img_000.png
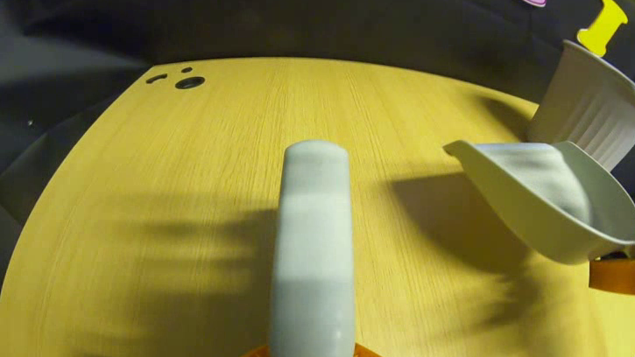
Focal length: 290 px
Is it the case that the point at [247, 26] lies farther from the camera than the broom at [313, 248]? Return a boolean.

True

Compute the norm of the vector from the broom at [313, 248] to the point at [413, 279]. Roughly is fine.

~142 mm

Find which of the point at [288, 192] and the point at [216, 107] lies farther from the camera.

The point at [216, 107] is farther.

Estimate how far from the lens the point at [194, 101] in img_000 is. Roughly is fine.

About 392 mm.

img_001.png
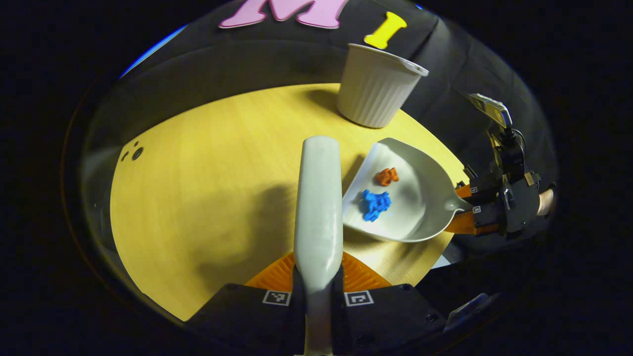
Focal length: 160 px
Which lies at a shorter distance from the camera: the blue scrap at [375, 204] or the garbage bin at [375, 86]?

The blue scrap, it seems.

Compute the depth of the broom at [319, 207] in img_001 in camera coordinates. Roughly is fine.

117 mm, roughly.

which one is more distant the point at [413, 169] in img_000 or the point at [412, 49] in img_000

The point at [412, 49] in img_000 is further.

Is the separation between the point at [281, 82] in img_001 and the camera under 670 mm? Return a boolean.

True

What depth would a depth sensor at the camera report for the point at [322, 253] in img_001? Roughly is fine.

The camera is 99 mm from the point at [322, 253] in img_001.

